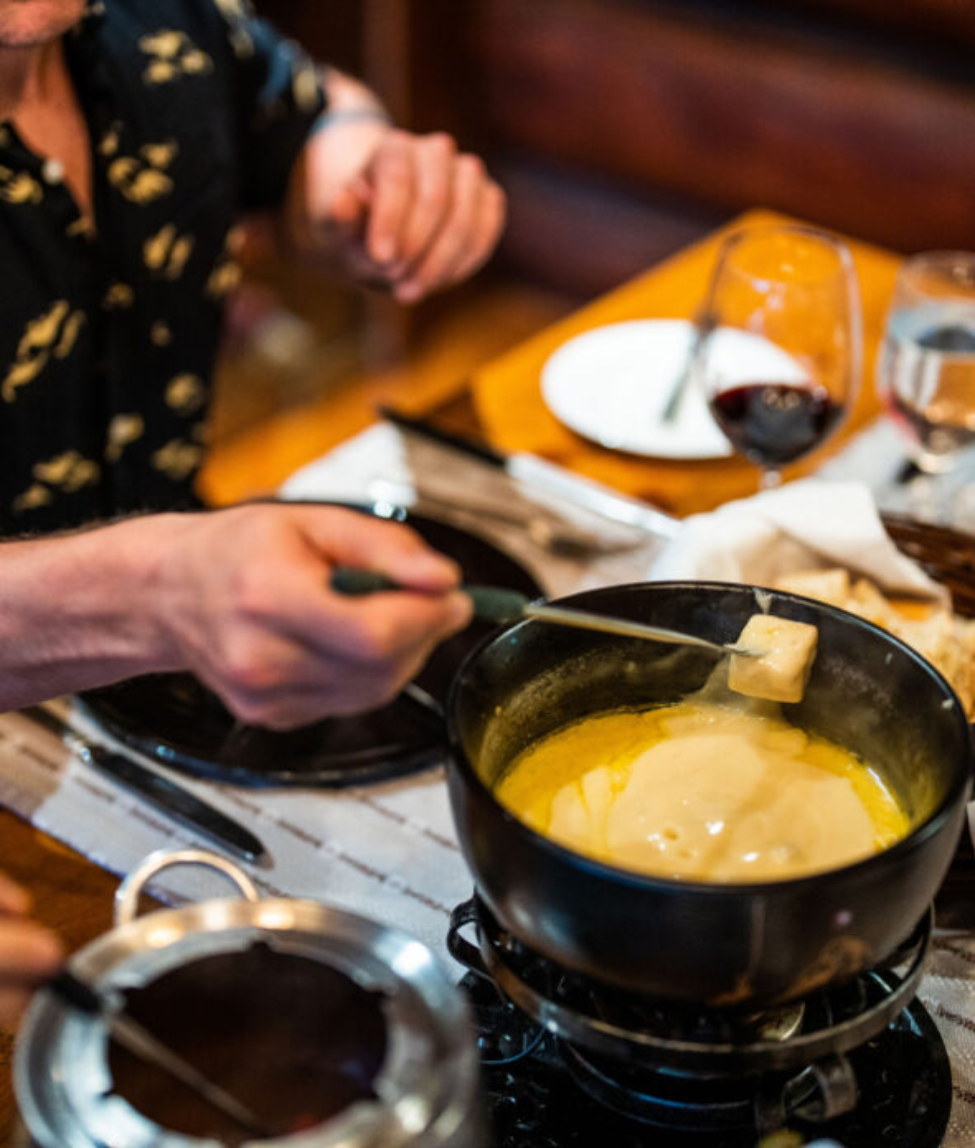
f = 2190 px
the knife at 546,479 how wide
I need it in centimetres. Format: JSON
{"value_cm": 1.8}
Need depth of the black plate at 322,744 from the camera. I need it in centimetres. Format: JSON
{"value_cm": 117.6}
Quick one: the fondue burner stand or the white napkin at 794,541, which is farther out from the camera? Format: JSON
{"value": "white napkin"}
